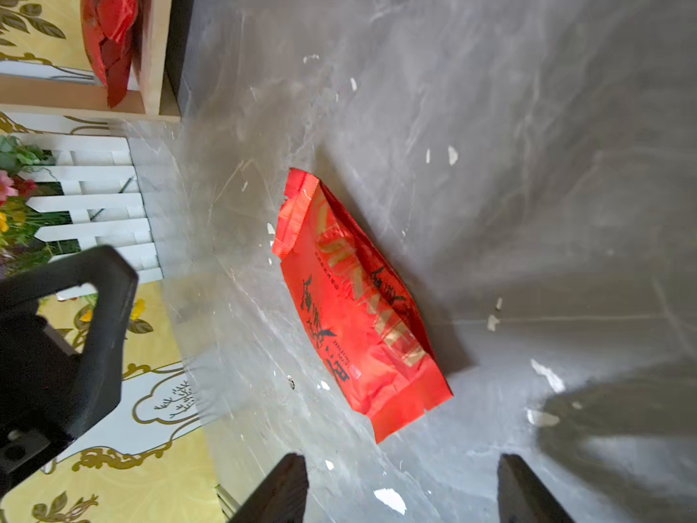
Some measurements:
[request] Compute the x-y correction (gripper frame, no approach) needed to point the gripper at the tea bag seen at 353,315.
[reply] left 1.7 cm, then up 2.1 cm
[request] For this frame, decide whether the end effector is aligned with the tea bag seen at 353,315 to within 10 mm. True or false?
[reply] false
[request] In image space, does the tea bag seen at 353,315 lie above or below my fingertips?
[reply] above
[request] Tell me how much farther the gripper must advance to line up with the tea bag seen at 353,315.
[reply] about 4.7 cm
